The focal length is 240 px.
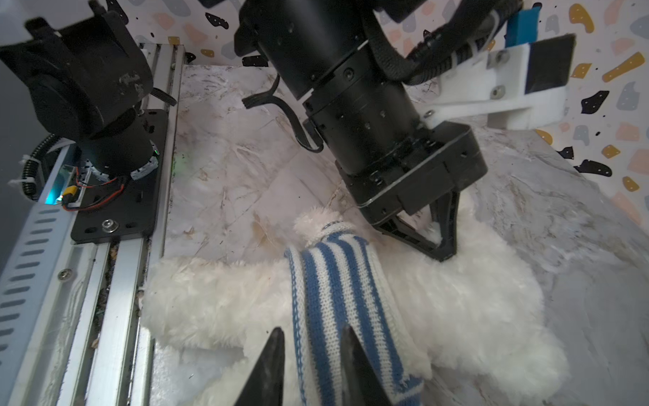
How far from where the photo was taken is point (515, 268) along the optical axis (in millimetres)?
180

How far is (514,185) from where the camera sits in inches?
16.58

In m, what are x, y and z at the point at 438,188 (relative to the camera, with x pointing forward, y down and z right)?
(0.128, -0.007, 0.059)

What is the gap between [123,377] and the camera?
0.185 m

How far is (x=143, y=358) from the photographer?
19.4 centimetres

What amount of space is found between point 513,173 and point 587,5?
346 millimetres

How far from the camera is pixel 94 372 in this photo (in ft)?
0.602

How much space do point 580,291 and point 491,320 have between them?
26.6 centimetres

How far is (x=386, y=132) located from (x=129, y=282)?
0.261m

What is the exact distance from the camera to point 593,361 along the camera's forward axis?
0.274 metres

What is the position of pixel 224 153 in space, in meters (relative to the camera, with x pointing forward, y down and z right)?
(0.337, -0.067, -0.143)

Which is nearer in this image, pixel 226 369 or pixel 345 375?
pixel 345 375

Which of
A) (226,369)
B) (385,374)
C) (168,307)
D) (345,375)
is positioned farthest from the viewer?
(226,369)

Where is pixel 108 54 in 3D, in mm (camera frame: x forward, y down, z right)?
(191, -116, -180)

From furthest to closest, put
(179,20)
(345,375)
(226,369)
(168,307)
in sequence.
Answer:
(179,20) > (226,369) > (168,307) > (345,375)

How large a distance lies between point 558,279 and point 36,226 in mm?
604

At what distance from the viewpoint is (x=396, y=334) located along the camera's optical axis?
151 mm

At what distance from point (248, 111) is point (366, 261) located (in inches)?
13.09

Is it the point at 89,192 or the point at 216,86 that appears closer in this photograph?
the point at 89,192

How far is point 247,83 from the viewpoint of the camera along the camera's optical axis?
0.445m

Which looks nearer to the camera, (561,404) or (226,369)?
(226,369)

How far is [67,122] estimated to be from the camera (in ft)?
0.628

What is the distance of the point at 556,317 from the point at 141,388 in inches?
16.79
